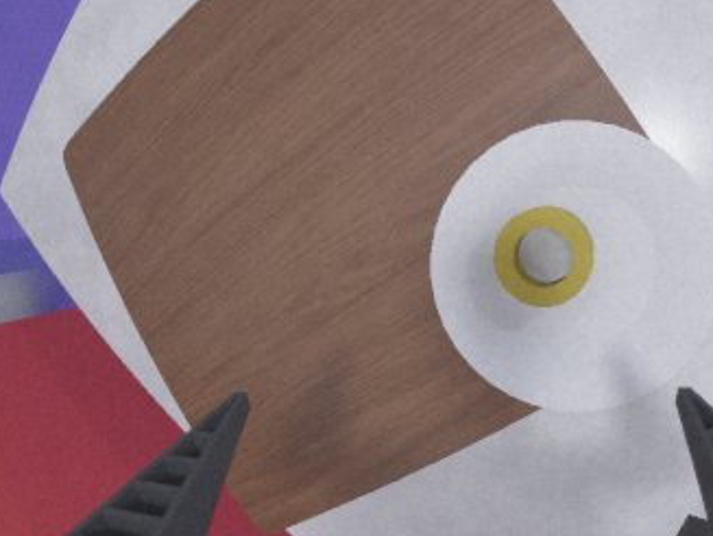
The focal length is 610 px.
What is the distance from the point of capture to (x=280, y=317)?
1.338 ft

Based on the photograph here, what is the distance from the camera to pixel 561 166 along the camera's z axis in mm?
308

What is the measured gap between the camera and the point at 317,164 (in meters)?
0.381

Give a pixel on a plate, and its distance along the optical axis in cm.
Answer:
(626, 290), 30.8 cm

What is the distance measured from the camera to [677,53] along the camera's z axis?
0.928 feet
